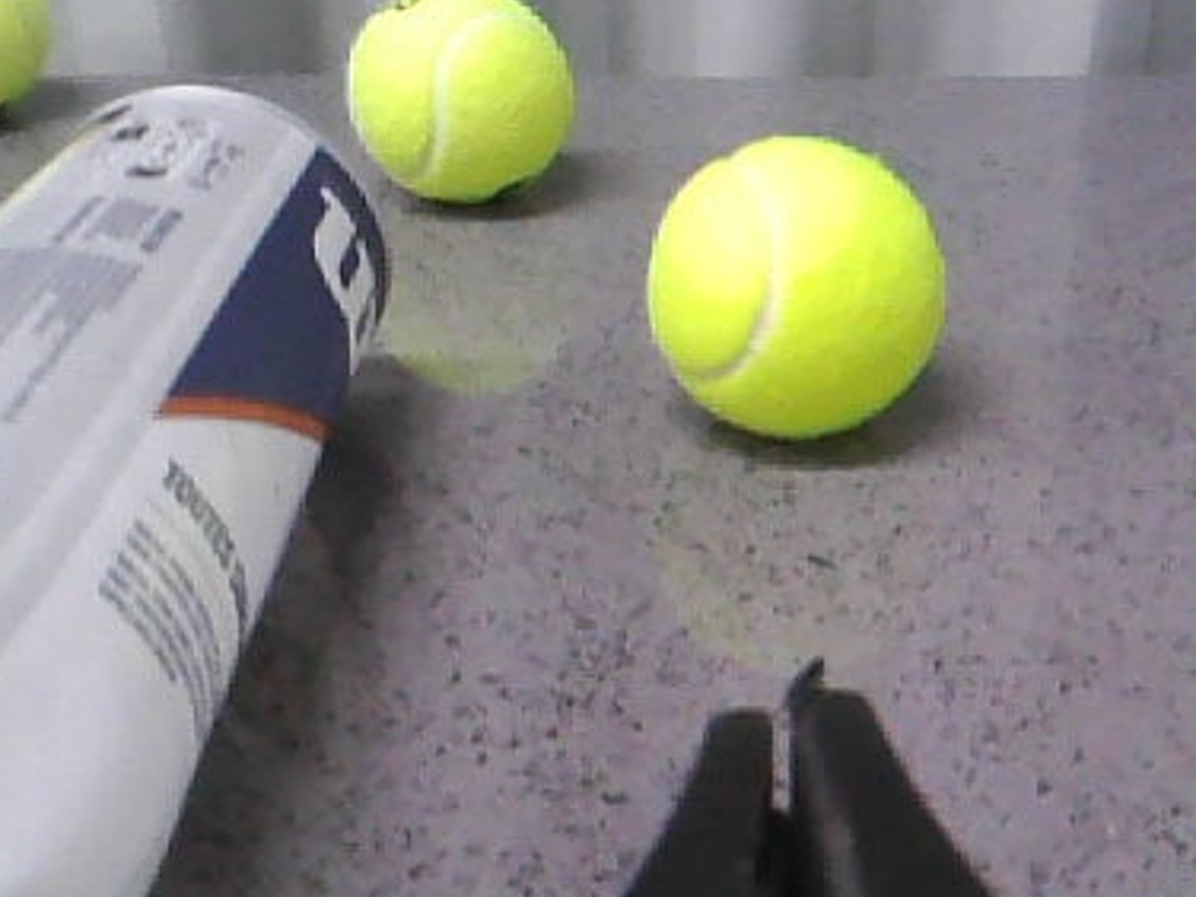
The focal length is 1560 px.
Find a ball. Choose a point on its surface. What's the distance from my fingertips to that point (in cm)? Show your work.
Where the fingertips would meet: at (803, 819), depth ≈ 11.7 cm
Ball: at (796, 259), depth ≈ 32.2 cm
Forward = object depth - fingertip depth = 32.2 - 11.7 = 20.5 cm
Right of the fingertips ≈ 0.4 cm
Down from the fingertips ≈ -5.9 cm
Total distance = √(forward² + right² + down²) = √(20.5² + 0.4² + (-5.9)²) = 21.3 cm
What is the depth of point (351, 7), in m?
0.645
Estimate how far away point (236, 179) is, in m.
0.304
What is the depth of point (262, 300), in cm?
27.8
